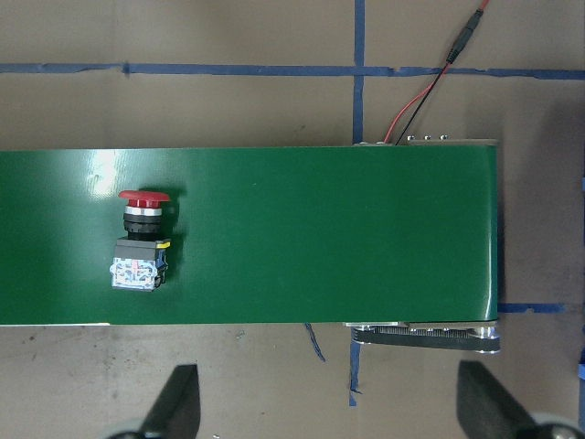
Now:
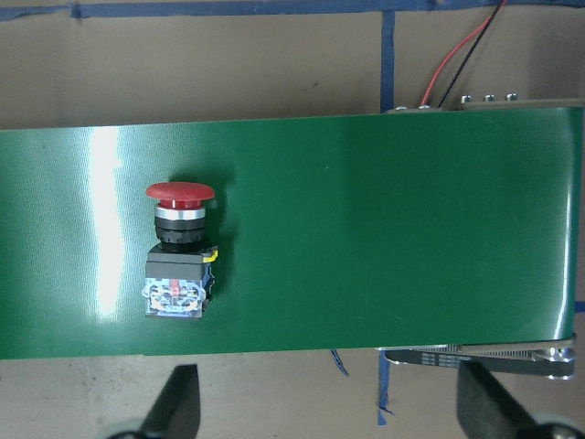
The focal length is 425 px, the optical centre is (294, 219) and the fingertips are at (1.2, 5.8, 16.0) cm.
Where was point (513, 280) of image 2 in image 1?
[445, 273]
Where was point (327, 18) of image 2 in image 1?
[313, 79]
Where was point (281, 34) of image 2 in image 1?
[278, 89]
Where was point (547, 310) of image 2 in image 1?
[474, 297]
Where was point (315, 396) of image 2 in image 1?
[297, 378]
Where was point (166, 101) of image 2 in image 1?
[186, 135]
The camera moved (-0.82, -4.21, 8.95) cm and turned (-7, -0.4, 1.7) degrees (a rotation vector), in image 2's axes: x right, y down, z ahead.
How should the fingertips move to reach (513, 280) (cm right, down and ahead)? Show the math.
Same point in image 1: (445, 273)
Lens distortion: small
Without the rotation = (445, 273) rotated by (7, 0.4, -1.7) degrees = (448, 216)
Shift in x = 448 - 513 = -65 px
Pixels from centre = 448 - 294 = 154 px
Depth = (focal length * move right - pixels from centre * move ahead) / shift = (425 * (-0.82) - 154 * 8.95) / (-65) = (-348.5 - 1378.3) / (-65) = -1726.8 / (-65) = 26.6 cm
Right of the camera = (x - centre x) * depth / focal length = (513 - 294) * 26.6 / 425 = 13.7 cm
Down from the camera = (y - centre y) * depth / focal length = (280 - 219) * 26.6 / 425 = 3.8 cm
From the fingertips = (right, down, depth) - fingertips = (13.7, 3.8, 26.6) - (1.2, 5.8, 16.0) = (12.5, -2.0, 10.6) cm
Between the fingers? no
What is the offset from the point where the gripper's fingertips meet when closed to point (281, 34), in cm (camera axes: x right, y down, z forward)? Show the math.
Same point in image 1: (278, 89)
Lens distortion: small
Without the rotation = (278, 89) rotated by (7, 0.4, -1.7) degrees = (275, 30)
Shift in x = 275 - 281 = -6 px, too small to triangulate
Depth by eye ~ 32.3 cm
Right of the camera = (x - centre x) * depth / focal length = (281 - 294) * 32.3 / 425 = -1.0 cm
Down from the camera = (y - centre y) * depth / focal length = (34 - 219) * 32.3 / 425 = -14.1 cm
From the fingertips = (right, down, depth) - fingertips = (-1.0, -14.1, 32.3) - (1.2, 5.8, 16.0) = (-2.2, -19.9, 16.3) cm
Between the fingers? no
